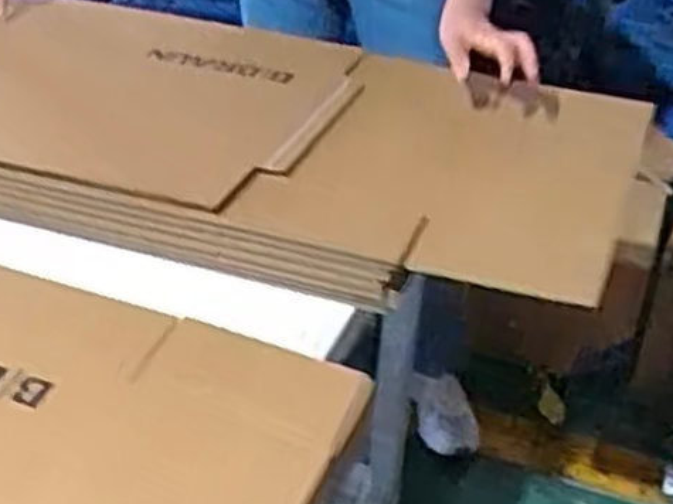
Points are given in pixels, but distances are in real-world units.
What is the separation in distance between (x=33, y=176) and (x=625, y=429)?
48.40 inches

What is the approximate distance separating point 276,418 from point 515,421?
1208mm

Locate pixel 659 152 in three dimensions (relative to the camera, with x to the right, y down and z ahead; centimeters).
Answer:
(57.3, -17.8, 185.3)

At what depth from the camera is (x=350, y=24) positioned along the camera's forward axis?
1488 millimetres

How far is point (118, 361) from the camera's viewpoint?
2.921 feet

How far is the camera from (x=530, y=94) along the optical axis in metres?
1.299

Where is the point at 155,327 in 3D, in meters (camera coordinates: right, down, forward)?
(-0.167, 0.070, 0.917)

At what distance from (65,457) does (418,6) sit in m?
0.844

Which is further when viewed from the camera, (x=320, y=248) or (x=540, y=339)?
(x=540, y=339)

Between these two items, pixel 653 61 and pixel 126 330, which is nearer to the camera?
pixel 126 330

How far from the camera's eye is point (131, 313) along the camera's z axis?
93.3cm

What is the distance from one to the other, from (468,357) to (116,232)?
101.6 centimetres

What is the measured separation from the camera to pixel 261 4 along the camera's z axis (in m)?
1.583

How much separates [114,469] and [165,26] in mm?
781

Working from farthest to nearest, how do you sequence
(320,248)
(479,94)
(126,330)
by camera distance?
(479,94)
(320,248)
(126,330)

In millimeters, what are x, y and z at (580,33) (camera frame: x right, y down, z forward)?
(560, -505, 2390)

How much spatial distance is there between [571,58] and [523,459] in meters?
1.016

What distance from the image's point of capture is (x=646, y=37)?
239.8 cm

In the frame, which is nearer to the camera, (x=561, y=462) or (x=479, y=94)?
(x=479, y=94)

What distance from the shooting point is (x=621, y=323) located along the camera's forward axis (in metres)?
1.877

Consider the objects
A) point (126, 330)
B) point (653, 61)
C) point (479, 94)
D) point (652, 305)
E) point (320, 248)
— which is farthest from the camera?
point (653, 61)

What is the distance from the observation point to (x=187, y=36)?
4.499 ft

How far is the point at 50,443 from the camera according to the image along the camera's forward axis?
0.815 meters
